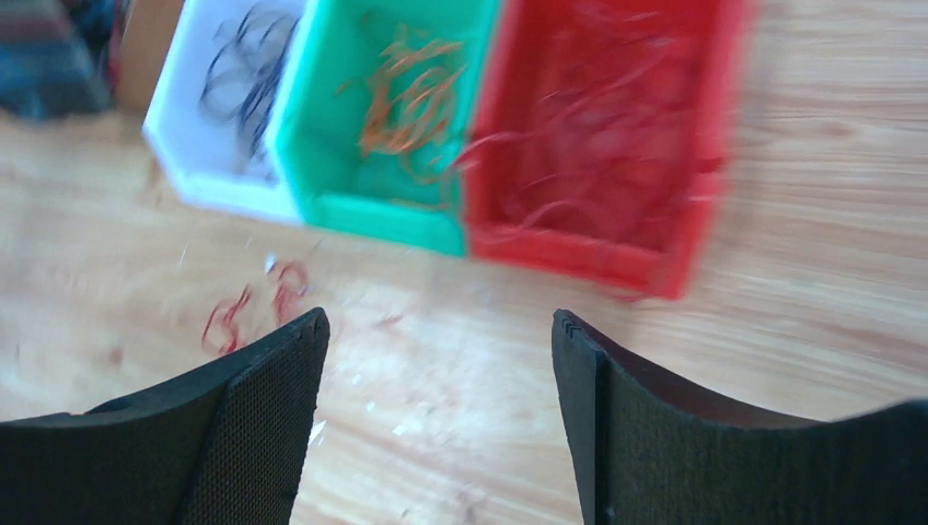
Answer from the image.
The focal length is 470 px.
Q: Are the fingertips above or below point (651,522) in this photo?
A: In the photo, the fingertips are above point (651,522).
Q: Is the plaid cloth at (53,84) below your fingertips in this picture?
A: No.
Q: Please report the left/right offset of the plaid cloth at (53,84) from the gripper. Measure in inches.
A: About 12.4 inches to the left.
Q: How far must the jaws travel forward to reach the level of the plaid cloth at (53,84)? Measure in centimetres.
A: The plaid cloth at (53,84) is 25.9 centimetres ahead.
